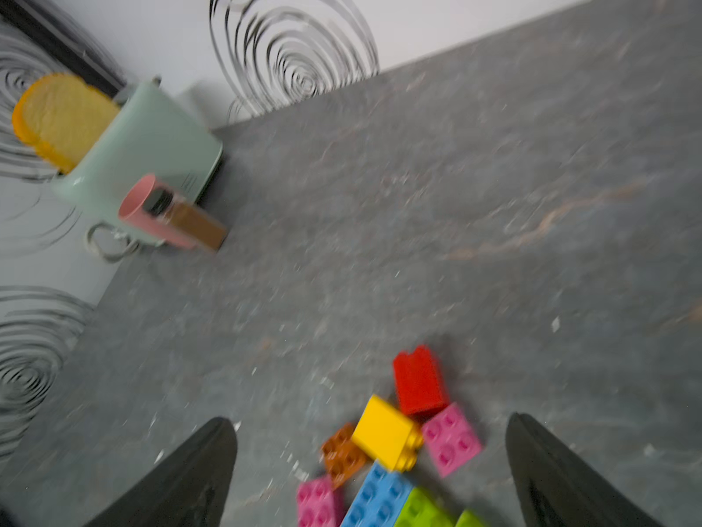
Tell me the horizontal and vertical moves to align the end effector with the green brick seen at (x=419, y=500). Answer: Right 3.2 cm, down 14.0 cm
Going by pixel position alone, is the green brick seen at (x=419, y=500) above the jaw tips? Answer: No
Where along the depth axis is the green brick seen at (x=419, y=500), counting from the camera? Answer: Around 20.4 cm
